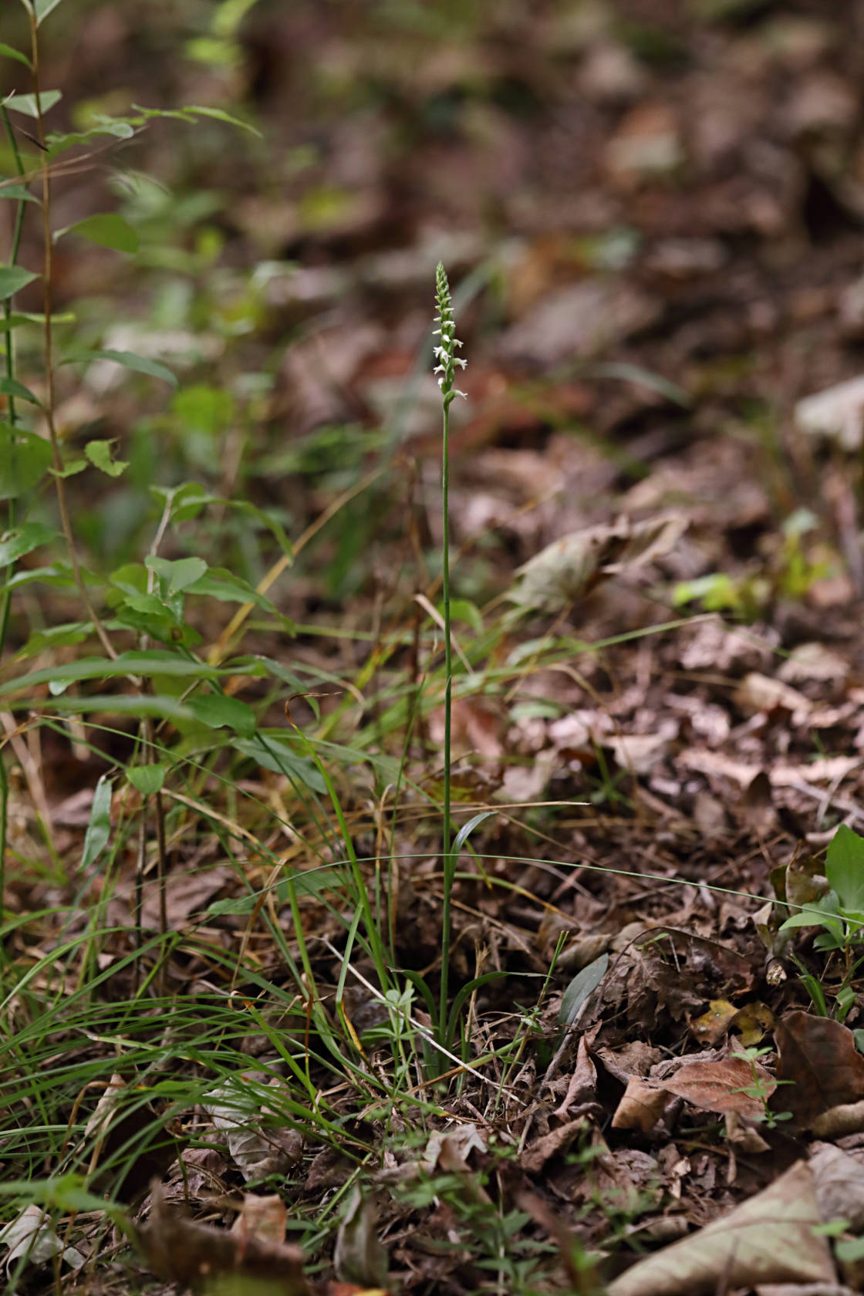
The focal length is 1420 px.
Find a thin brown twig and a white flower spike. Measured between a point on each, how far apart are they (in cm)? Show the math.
Thin brown twig: at (51, 362), depth ≈ 54.9 cm
White flower spike: at (446, 339), depth ≈ 46.2 cm
Gap in the image plane ≈ 15.2 cm
Depth gap = 54.9 - 46.2 = 8.7 cm
Straight-line distance = √(gap in the image plane² + depth gap²) = √(15.2² + 8.7²) = 17.5 cm
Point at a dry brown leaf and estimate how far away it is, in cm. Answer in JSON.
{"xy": [722, 1085], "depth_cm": 49.0}
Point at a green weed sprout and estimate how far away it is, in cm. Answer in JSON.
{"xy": [447, 398], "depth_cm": 44.8}
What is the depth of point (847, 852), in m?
0.510
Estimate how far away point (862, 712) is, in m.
0.701
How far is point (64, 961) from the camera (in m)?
0.624
